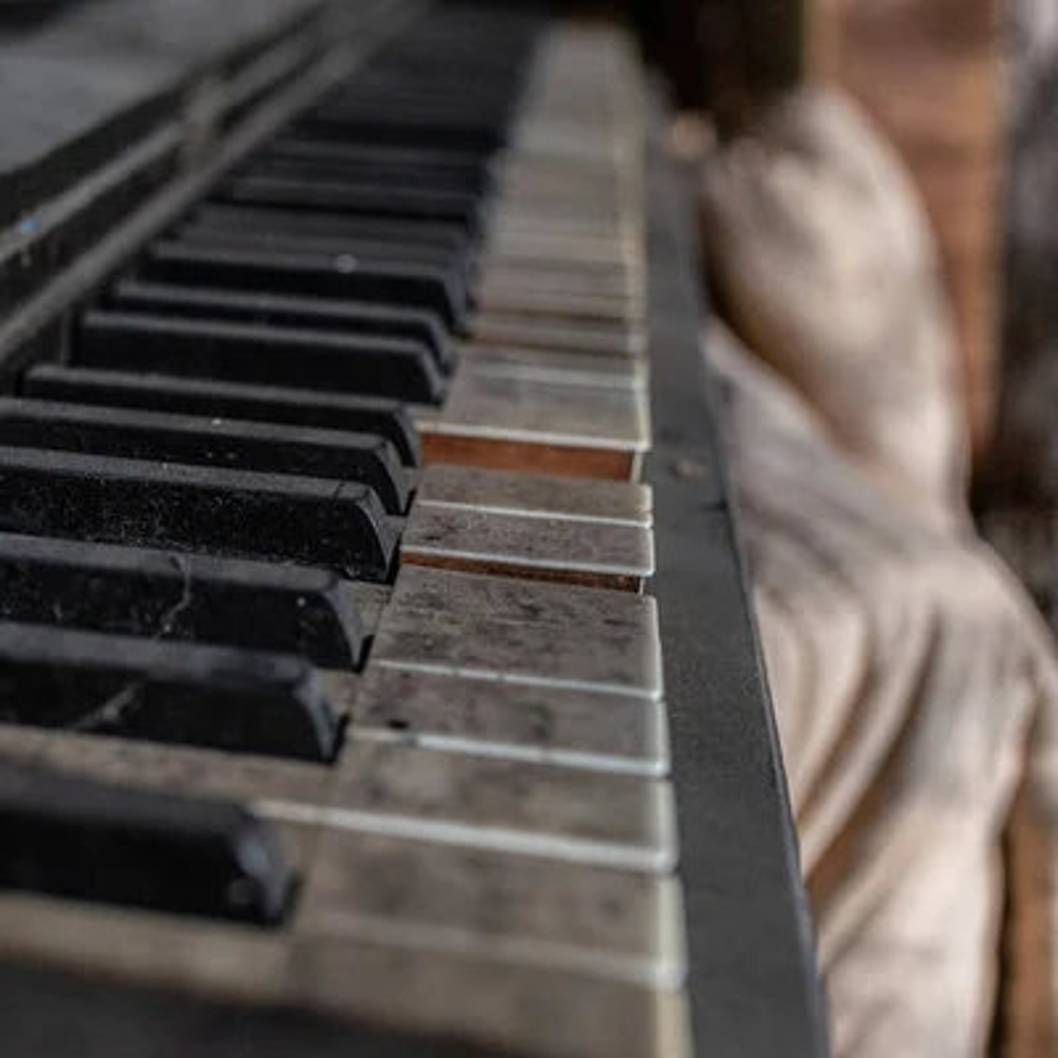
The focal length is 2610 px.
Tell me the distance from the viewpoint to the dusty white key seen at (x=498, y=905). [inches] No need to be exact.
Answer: 13 in
